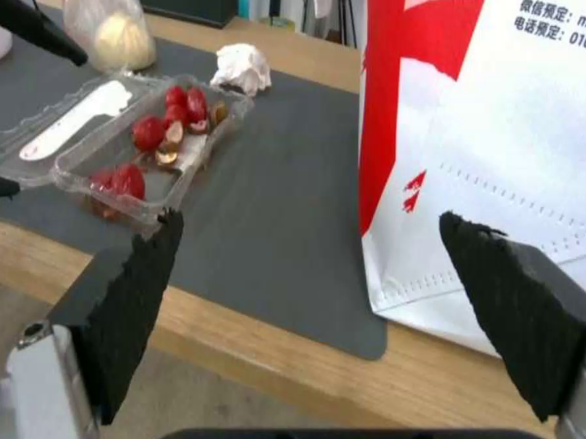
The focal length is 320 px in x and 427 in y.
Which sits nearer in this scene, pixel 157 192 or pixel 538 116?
pixel 538 116

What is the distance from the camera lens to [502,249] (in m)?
0.095

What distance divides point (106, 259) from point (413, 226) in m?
0.174

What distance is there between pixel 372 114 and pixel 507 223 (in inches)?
3.94

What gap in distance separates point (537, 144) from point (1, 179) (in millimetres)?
331

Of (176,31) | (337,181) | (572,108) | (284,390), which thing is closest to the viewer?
(572,108)

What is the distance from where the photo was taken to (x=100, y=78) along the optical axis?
1.358 ft

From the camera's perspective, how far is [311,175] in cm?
35.1

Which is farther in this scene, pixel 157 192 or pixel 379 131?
pixel 157 192

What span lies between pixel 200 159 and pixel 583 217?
27.0 cm

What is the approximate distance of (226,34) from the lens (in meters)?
0.634

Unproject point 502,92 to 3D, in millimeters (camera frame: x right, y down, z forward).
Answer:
(106, -48, 161)

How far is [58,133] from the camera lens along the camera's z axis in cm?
31.1

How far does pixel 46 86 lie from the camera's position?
0.379 meters

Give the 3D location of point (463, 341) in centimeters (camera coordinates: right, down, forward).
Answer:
(11.8, 6.3, 21.9)

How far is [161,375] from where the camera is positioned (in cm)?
99.8

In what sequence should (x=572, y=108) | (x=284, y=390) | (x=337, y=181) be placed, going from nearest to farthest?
1. (x=572, y=108)
2. (x=284, y=390)
3. (x=337, y=181)

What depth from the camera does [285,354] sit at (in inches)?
8.19

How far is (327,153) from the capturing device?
0.388 meters

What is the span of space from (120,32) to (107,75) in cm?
4.6

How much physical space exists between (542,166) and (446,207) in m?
0.048

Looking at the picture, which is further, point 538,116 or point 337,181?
point 337,181

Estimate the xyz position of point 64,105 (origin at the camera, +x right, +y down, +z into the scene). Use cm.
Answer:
(-26.3, -9.8, 35.8)
